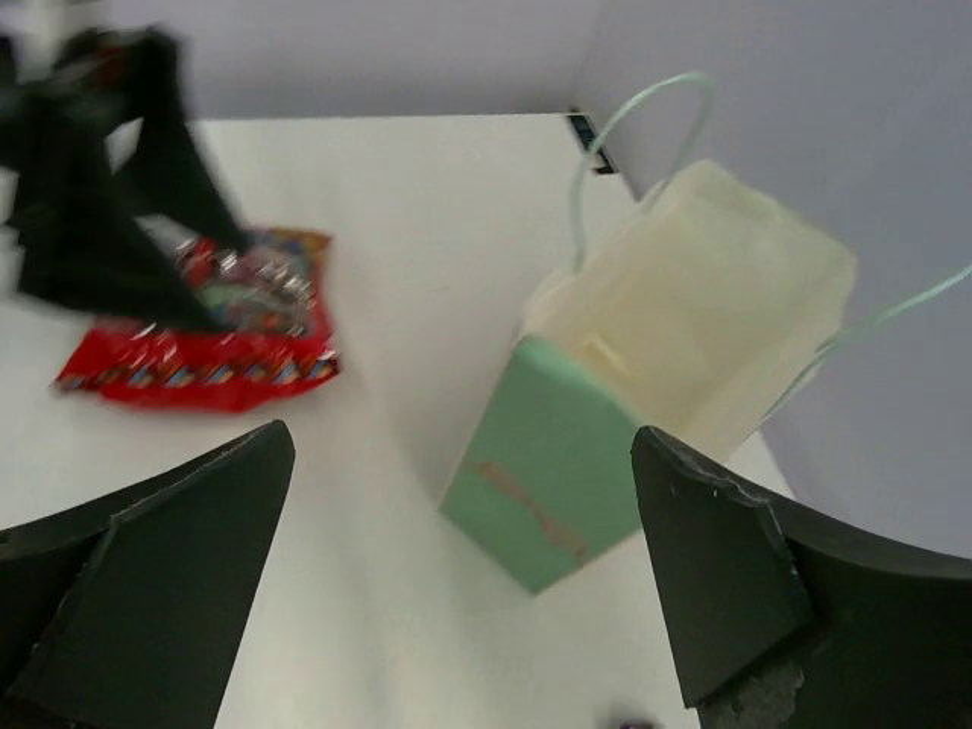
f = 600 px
Sideways move to line up with the paper bag at (585,448), please. Roughly is fine. Answer: 5cm right
Teleop check — nudging the hand 11cm forward, would it still be short of the paper bag at (585,448)? Answer: no
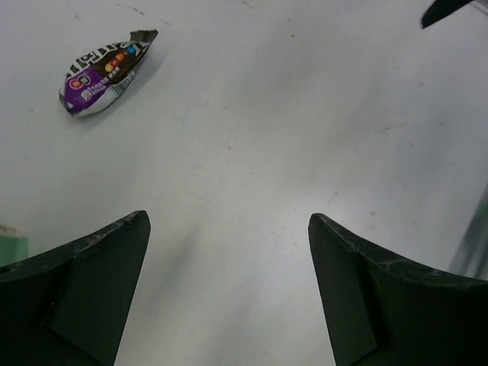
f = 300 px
Sideways move to line up with the small purple candy at (102,70), please. Roughly is fine. Answer: 13cm left
Teleop check — nudging the hand 10cm forward, would it still be short of the small purple candy at (102,70)? Answer: yes
